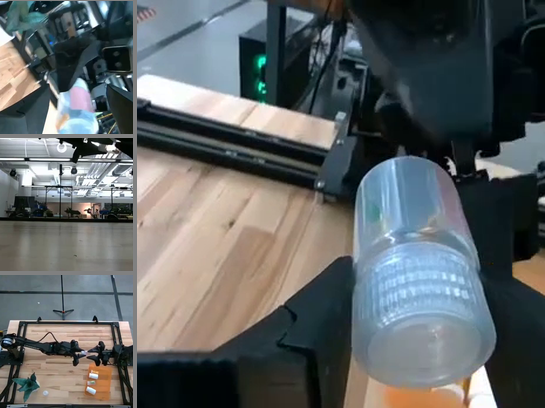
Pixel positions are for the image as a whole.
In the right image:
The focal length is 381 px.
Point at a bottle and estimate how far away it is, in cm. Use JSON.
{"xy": [415, 281], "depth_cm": 8.4}
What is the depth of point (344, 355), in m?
0.088
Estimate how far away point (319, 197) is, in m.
0.478
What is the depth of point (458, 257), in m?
0.092
